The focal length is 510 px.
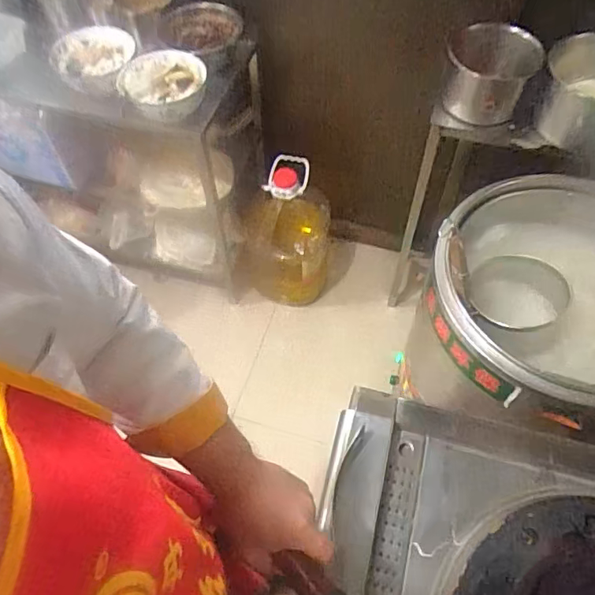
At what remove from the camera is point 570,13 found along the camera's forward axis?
1158 mm

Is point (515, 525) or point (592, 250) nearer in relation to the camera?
point (515, 525)

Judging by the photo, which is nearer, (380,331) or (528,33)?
(528,33)

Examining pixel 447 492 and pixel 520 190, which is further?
pixel 520 190

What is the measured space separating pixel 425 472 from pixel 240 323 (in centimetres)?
119.3

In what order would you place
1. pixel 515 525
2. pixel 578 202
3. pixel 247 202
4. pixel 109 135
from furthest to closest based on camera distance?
1. pixel 247 202
2. pixel 109 135
3. pixel 578 202
4. pixel 515 525

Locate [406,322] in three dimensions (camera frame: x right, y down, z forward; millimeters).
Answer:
(382, 89, 1802)

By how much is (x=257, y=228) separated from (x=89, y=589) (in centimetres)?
146.5

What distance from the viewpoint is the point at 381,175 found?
6.169ft

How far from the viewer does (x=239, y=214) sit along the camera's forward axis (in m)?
1.641

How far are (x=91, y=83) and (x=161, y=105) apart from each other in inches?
11.21

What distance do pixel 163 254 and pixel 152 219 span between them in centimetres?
20.1

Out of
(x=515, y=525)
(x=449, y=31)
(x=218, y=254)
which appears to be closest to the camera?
(x=515, y=525)

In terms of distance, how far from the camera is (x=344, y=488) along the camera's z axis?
2.432 ft

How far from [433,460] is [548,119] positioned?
747 millimetres

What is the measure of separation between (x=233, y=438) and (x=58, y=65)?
126.0 cm

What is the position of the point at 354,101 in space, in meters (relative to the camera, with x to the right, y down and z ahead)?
(0.187, -0.645, 1.697)

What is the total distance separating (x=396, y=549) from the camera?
0.736 m

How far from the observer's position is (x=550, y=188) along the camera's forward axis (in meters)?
1.036

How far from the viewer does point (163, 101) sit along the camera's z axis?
1206mm

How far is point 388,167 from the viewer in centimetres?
183.2

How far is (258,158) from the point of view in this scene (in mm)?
1552

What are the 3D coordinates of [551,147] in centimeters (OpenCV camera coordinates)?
(54.7, -32.3, 110.5)
